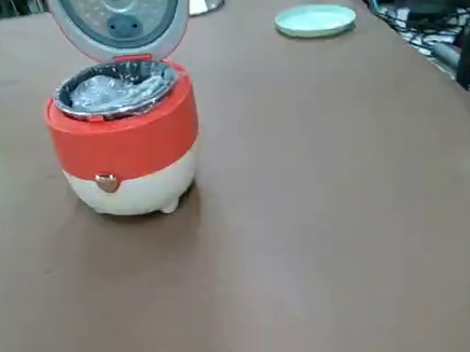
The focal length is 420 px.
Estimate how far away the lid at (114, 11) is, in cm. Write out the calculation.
Actual size: about 17.2 cm
Endpoints: (51, 11), (188, 11)
Apparent size = 188 - 51 = 137 px
Distance from the camera = focal length * actual size / apparent size = 420 * 17.2 / 137 = 52.7 cm
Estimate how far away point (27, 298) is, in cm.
45.6
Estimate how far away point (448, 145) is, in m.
0.58
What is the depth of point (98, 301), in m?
0.44
